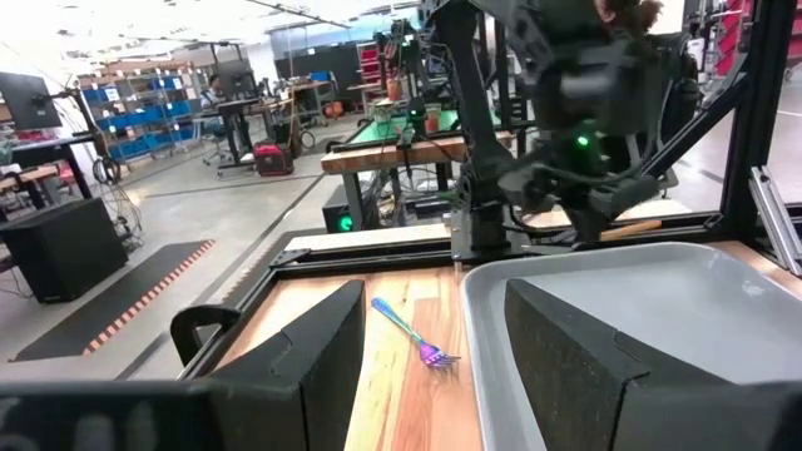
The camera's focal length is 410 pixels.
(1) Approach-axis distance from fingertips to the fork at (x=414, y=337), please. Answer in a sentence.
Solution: The fingertips would draw level with the fork at (x=414, y=337) after a forward move of 33.7 cm.
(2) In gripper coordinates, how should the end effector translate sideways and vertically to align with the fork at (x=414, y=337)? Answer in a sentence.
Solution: The alignment correction needed for the fork at (x=414, y=337) in the end effector's frame is 0.1 cm right and 24.8 cm down.
